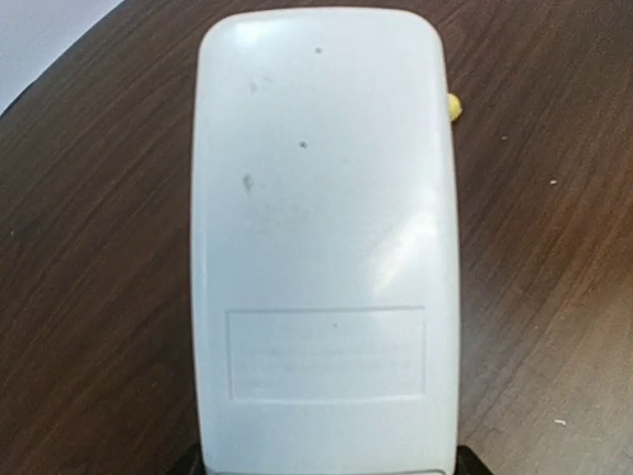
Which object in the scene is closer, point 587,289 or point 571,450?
point 571,450

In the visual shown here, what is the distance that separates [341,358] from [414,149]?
0.04 meters

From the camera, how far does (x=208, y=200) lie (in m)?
0.08

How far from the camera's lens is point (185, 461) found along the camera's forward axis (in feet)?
0.27

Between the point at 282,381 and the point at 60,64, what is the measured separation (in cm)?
53.9

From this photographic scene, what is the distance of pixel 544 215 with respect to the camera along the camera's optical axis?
0.22 meters

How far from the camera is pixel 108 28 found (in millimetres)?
446

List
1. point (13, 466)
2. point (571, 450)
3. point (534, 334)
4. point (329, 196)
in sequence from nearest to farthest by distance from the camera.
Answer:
point (329, 196) → point (571, 450) → point (534, 334) → point (13, 466)

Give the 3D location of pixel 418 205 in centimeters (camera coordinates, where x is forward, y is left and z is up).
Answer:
(7.9, -1.9, 0.6)

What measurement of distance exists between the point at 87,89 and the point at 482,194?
0.39 meters

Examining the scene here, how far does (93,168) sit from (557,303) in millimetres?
349

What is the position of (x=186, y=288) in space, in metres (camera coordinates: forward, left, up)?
(0.249, 0.079, -0.031)

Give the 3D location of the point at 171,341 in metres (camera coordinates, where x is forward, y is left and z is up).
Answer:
(0.236, 0.085, -0.061)

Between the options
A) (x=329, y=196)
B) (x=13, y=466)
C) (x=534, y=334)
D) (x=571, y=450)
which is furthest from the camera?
(x=13, y=466)

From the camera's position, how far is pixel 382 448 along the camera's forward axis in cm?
7.5

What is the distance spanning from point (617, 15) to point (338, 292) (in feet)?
1.26

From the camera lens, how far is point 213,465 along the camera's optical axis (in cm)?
7.6

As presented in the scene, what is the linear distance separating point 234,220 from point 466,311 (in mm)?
160

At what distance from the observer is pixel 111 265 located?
10.72 inches

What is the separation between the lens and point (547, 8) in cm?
29.3

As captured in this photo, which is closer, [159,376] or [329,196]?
[329,196]

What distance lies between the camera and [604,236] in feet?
0.66

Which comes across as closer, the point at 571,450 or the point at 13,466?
the point at 571,450
